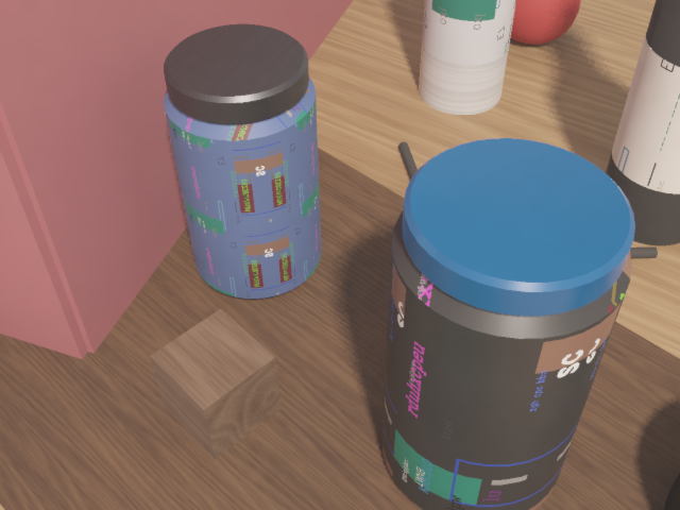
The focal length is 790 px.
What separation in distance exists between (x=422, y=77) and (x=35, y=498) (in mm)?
370

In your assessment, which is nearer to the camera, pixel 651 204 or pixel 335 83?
pixel 651 204

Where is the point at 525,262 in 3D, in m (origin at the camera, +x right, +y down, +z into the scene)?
(0.057, 0.002, 0.243)

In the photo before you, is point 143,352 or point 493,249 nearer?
point 493,249

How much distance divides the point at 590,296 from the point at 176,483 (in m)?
0.210

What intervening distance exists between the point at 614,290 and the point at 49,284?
0.252 meters

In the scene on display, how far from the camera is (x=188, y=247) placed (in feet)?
1.533

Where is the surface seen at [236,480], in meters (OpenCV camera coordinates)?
(-0.047, 0.102, 0.360)

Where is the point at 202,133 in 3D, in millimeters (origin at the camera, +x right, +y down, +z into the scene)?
(-62, -55, 357)

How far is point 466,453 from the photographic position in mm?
298

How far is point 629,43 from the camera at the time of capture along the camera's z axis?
0.626 m

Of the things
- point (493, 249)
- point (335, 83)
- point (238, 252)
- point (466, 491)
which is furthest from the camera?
point (335, 83)

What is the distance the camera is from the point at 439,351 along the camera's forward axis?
0.267m

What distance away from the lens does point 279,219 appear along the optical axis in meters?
0.395

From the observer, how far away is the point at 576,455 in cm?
36.7

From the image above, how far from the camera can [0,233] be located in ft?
1.165

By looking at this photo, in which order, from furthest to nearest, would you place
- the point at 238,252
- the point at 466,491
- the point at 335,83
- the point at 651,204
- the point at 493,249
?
the point at 335,83
the point at 651,204
the point at 238,252
the point at 466,491
the point at 493,249

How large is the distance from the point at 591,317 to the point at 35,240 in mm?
236

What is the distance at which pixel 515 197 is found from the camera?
0.264m

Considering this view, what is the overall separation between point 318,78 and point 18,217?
30.4cm

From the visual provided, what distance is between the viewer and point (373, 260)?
0.458 metres

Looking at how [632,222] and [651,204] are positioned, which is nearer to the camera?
[632,222]

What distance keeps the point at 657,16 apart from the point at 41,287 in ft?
1.073
